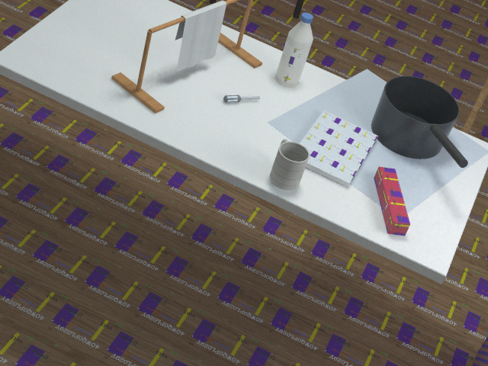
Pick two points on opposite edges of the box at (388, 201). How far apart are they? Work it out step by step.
Real span ~ 5.3 cm
Edges: (380, 204), (403, 198)
Span in the image = sqrt((403 - 380)**2 + (204 - 198)**2) = 24 px
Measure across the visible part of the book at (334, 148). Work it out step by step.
Real span ~ 15.6 cm
Edges: (306, 134), (363, 162)
Span in the image = sqrt((363 - 306)**2 + (162 - 134)**2) = 64 px
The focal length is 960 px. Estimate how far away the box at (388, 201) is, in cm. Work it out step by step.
Depth = focal length * real span / span in the image = 960 * 5.3 / 24 = 212.0 cm
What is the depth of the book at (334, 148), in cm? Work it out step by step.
Depth = focal length * real span / span in the image = 960 * 15.6 / 64 = 234.0 cm
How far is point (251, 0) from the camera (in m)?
2.491
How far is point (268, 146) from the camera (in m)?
2.330
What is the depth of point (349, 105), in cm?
253.8
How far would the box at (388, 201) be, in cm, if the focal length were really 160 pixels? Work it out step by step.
Depth = focal length * real span / span in the image = 160 * 5.3 / 24 = 35.3 cm
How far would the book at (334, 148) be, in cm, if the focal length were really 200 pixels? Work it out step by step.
Depth = focal length * real span / span in the image = 200 * 15.6 / 64 = 48.8 cm
